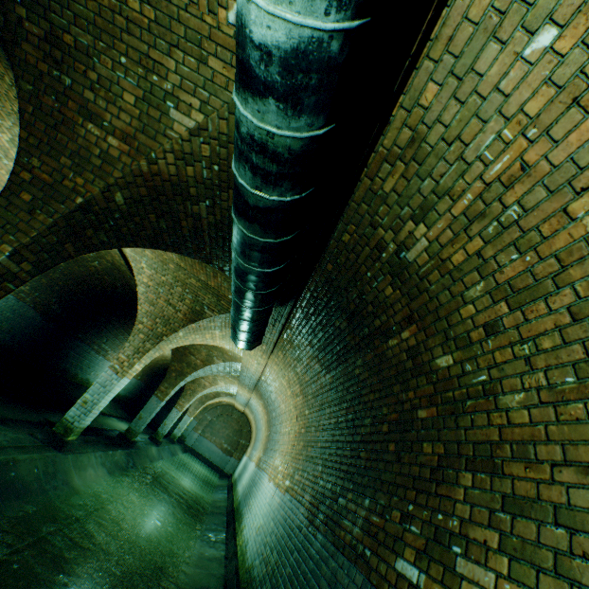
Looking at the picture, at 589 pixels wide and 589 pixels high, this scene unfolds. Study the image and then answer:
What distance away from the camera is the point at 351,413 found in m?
4.34

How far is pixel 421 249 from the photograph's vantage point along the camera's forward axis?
2.57 m

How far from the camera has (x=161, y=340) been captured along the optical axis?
25.2ft

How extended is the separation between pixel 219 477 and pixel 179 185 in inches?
933

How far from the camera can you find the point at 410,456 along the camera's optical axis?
107 inches

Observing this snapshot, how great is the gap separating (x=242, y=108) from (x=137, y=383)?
24786 mm

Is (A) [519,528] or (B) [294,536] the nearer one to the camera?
(A) [519,528]

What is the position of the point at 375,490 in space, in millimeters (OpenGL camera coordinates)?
(814, -1969, -3058)

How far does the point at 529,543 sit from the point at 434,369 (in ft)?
4.18

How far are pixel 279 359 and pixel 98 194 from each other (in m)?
5.79

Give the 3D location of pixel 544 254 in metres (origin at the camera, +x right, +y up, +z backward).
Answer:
(1.39, 0.22, -1.70)

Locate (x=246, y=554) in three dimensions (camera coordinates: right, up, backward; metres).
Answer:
(-1.00, -5.42, -6.31)

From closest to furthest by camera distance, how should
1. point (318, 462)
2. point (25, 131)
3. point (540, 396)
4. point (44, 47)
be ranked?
1. point (540, 396)
2. point (44, 47)
3. point (25, 131)
4. point (318, 462)

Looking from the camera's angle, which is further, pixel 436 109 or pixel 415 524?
pixel 415 524

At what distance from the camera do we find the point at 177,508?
1009 cm

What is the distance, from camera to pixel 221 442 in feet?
81.6

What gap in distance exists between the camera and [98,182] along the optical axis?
3.27 meters

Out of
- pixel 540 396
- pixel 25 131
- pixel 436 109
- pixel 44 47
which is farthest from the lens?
pixel 25 131

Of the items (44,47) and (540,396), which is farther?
(44,47)

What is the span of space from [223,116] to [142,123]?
92 cm

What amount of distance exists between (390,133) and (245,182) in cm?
117

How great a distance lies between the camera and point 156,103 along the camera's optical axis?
2941 millimetres

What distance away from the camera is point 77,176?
3296mm
